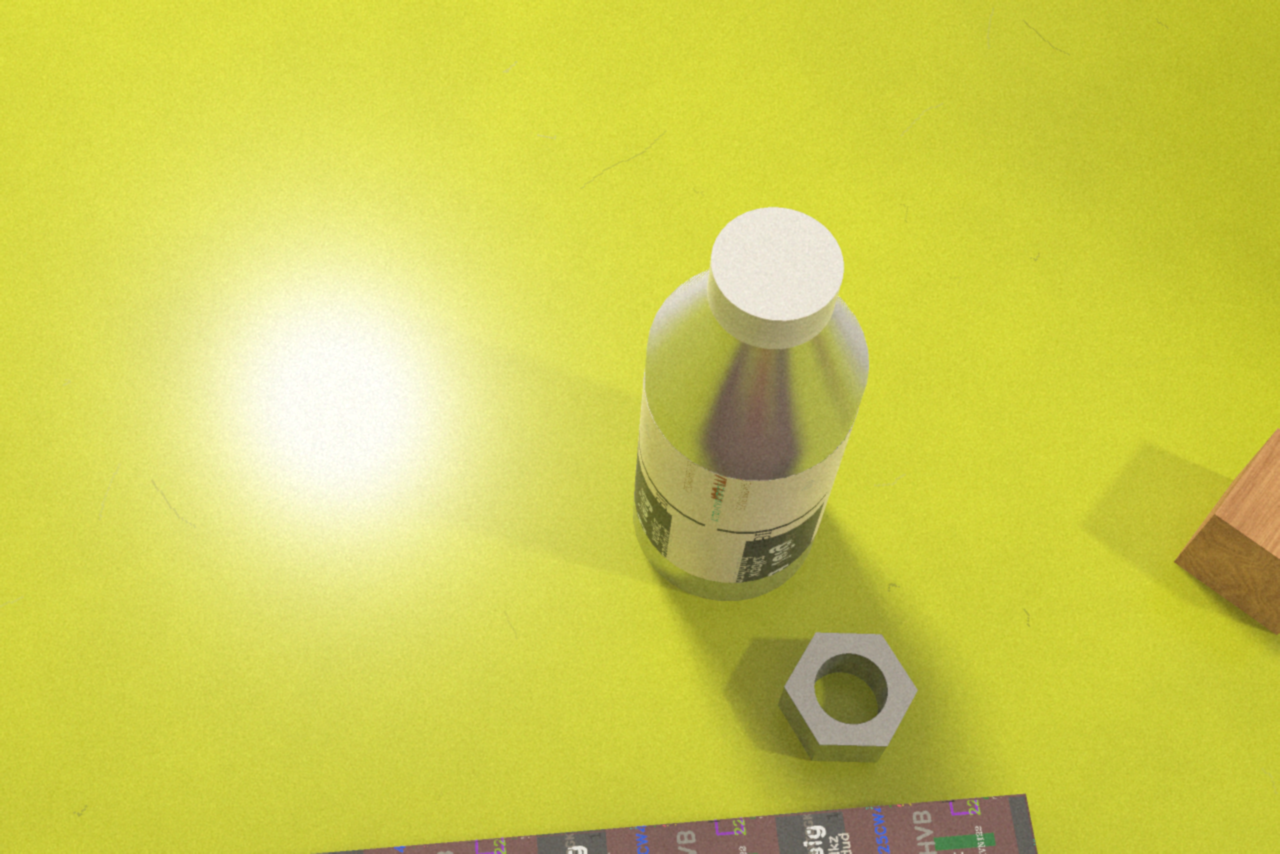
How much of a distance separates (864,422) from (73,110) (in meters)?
0.283

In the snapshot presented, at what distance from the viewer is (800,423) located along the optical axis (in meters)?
0.398

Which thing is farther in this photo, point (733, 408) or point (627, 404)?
point (627, 404)

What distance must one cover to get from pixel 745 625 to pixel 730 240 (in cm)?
14.8

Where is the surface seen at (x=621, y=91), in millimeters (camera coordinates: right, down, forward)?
(-6, -115, 572)

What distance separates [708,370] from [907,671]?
0.136 metres

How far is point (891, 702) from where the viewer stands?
46.0 centimetres

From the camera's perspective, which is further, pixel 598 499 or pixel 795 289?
pixel 598 499

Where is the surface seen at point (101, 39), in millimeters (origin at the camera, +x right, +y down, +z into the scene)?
(-185, -133, 573)

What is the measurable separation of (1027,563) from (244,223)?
10.64 inches

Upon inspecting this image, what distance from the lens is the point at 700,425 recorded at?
0.401 meters

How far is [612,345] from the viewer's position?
20.74 inches

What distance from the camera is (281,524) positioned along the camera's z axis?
1.624 ft

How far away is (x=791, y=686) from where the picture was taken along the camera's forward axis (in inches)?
18.14

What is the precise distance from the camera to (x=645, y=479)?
45.5 cm

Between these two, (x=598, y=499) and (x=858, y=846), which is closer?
(x=858, y=846)

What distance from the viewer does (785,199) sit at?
55.4 centimetres

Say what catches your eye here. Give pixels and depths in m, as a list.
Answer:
- nut (859,663): 0.471 m
